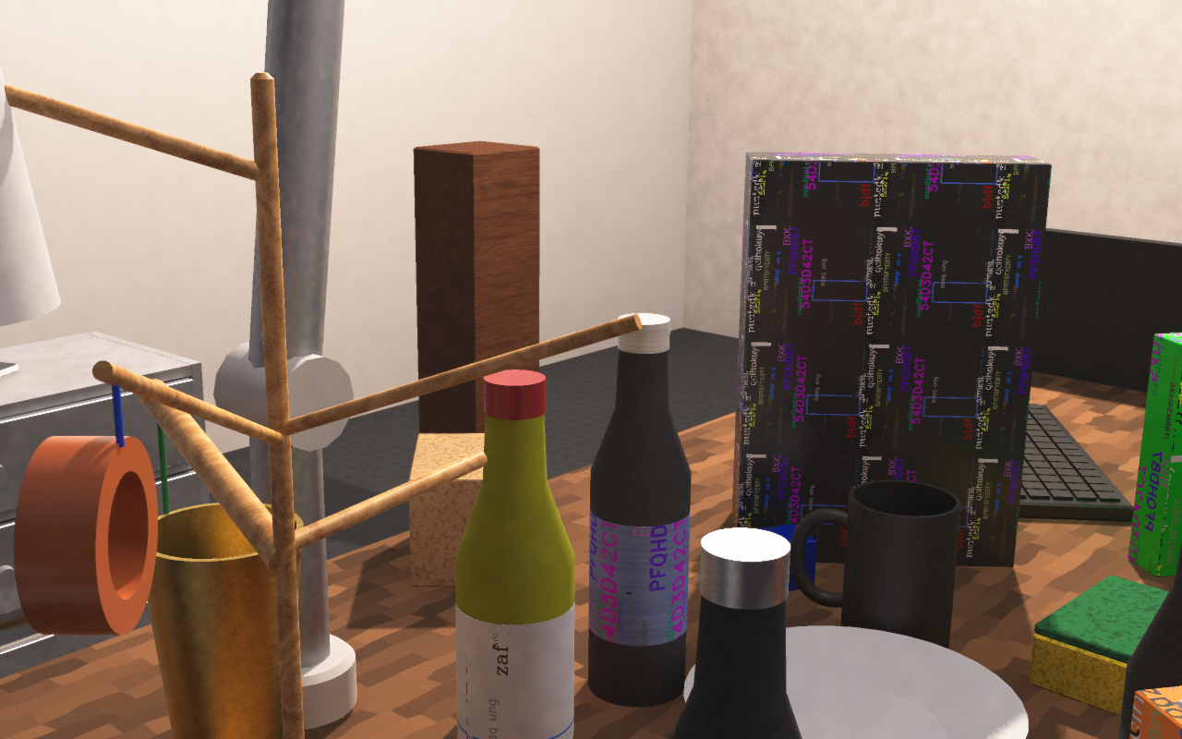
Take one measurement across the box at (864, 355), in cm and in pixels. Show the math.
True span: about 21.3 cm
Endpoints: (738, 351), (1032, 362)
Apparent span = sqrt((1032 - 738)^2 + (362 - 351)^2) = 294 px
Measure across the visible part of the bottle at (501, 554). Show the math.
True span: about 5.8 cm
Endpoints: (456, 554), (573, 554)
Apparent span = 573 - 456 = 117 px
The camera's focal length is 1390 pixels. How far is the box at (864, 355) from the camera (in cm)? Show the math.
Distance from the camera = focal length * true span / apparent span = 1390 * 21.3 / 294 = 100.7 cm
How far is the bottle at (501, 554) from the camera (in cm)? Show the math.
Distance from the camera = focal length * true span / apparent span = 1390 * 5.8 / 117 = 68.9 cm
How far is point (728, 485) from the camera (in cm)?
121.6
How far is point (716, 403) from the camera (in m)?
4.114
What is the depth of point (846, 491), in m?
1.033
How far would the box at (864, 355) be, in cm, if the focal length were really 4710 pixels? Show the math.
Distance from the camera = focal length * true span / apparent span = 4710 * 21.3 / 294 = 341.2 cm
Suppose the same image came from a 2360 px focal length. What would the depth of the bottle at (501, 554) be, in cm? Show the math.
Distance from the camera = focal length * true span / apparent span = 2360 * 5.8 / 117 = 117.0 cm
